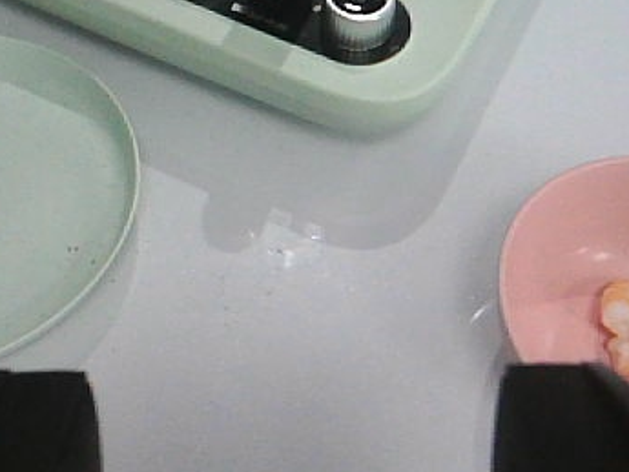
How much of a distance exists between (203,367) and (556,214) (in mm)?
165

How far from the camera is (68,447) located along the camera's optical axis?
0.097m

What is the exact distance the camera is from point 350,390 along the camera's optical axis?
1.287ft

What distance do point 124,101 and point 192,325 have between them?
13.3 cm

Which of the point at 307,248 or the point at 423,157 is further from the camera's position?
the point at 423,157

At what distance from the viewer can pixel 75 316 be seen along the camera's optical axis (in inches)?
15.81

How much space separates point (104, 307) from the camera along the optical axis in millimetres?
404

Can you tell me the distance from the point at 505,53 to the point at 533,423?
1.362 ft

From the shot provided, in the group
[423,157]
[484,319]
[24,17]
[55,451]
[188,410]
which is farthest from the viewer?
[24,17]

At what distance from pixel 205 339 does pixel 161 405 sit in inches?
1.36

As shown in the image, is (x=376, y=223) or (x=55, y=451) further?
(x=376, y=223)

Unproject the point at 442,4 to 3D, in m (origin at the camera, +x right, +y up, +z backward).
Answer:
(0.061, 0.110, -0.426)

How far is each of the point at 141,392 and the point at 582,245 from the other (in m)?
0.202

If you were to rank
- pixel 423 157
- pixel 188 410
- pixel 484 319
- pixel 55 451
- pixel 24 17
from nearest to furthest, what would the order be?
pixel 55 451
pixel 188 410
pixel 484 319
pixel 423 157
pixel 24 17

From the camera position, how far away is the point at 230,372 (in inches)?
15.48

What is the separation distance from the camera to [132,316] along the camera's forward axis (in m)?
0.403

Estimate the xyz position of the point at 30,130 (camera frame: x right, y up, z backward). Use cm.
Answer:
(-14.3, 5.3, -44.4)

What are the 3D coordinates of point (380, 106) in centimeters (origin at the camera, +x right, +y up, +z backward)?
(2.9, 5.8, -39.9)

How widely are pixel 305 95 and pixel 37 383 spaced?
0.313 meters

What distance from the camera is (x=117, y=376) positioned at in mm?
389

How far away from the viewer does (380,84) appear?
1.313 ft

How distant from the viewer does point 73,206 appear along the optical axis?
423 mm

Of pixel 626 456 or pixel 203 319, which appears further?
pixel 203 319
